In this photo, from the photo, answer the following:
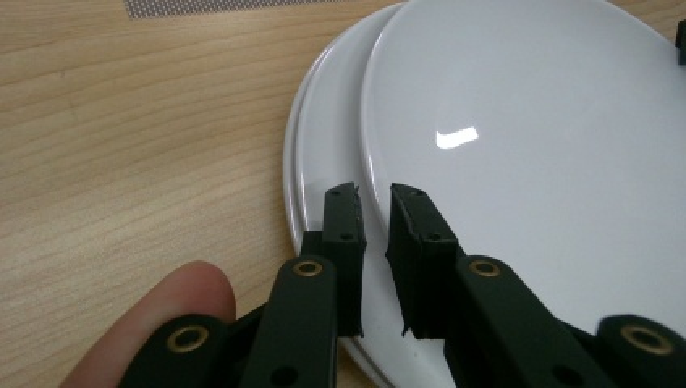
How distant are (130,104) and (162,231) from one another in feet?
0.17

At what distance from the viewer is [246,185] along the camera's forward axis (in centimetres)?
13.5

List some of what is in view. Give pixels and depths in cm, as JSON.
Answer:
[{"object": "top plate", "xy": [525, 136], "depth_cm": 17.4}]

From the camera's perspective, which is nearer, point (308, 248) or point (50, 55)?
point (308, 248)

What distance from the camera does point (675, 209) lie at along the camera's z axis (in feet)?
0.56

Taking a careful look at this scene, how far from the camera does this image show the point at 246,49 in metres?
0.16

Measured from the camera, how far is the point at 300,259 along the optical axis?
0.238 ft

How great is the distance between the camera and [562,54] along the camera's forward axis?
0.621 feet

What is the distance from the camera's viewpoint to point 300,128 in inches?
4.49

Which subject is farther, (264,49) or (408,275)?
(264,49)

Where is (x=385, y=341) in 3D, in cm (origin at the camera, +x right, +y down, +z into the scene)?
(1.1, 3.9, 9.3)

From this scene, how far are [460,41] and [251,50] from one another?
10.1cm

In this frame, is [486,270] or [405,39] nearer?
[486,270]

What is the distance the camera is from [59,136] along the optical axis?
4.79 inches

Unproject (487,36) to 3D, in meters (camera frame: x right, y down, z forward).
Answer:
(0.074, -0.081, 0.179)

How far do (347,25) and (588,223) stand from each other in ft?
0.51

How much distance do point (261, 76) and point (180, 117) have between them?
39 mm

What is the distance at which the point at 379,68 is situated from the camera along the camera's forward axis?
13.9 centimetres
